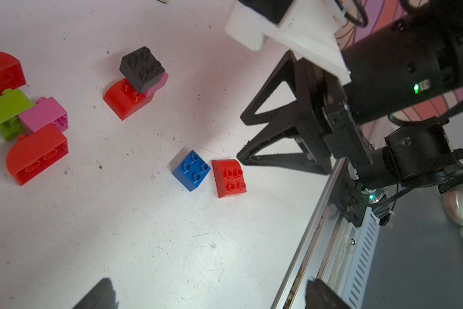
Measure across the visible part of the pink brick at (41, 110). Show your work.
Real size ≈ 2.6 cm
Edges: (41, 97), (43, 127)
Size in the image = sqrt((43 - 41)^2 + (127 - 97)^2) = 30 px
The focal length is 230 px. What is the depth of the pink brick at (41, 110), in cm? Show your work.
Depth = focal length * real size / size in the image = 230 * 2.6 / 30 = 19.9 cm
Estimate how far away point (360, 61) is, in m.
0.17
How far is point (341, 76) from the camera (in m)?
0.17
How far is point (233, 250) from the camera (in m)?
0.28
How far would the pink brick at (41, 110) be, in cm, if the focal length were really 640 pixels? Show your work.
Depth = focal length * real size / size in the image = 640 * 2.6 / 30 = 55.5 cm
